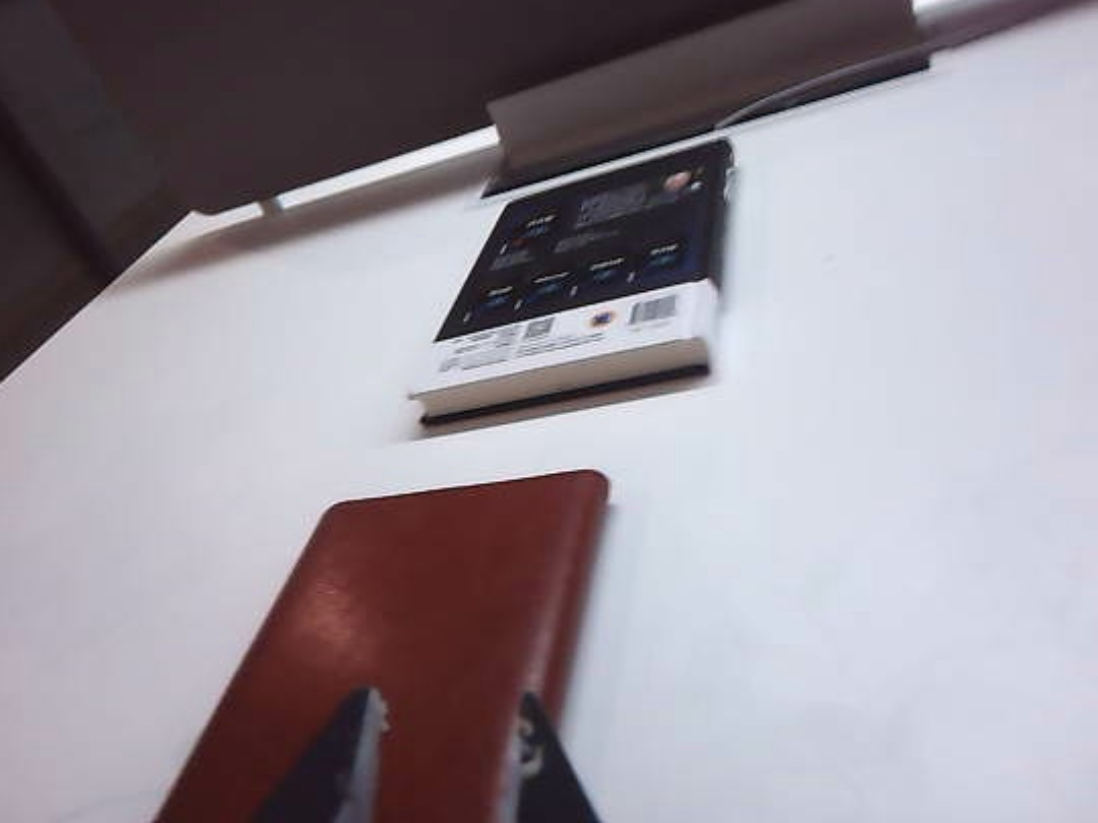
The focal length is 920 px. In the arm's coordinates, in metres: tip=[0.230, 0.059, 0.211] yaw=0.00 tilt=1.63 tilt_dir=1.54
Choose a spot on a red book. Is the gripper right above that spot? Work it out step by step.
Red book: at (413, 641)
Spot straight below the gripper: below the picture
Error right in the picture ≈ -0.120 m
Error up in the picture ≈ 0.197 m
Picture right, in the arm's axes = (cos(yaw), sin(yaw)) = (cos(0.00), sin(0.00)) = (1.000, 0.000)
Picture up, in the arm's axes = (-sin(yaw), cos(yaw)) = (0.000, 1.000)
Move = error right * picture right + error up * picture up = -0.120 * (1.000, 0.000) + 0.197 * (0.000, 1.000) = (-0.120, 0.197) m
Target = tip + move = (0.230, 0.059) + (-0.120, 0.197) = (0.110, 0.256) m
Distance to move = sqrt((-0.120)^2 + 0.197^2) = 0.231 m
Lined up (within 0.02 m)? 0.231 >= 0.02, so no
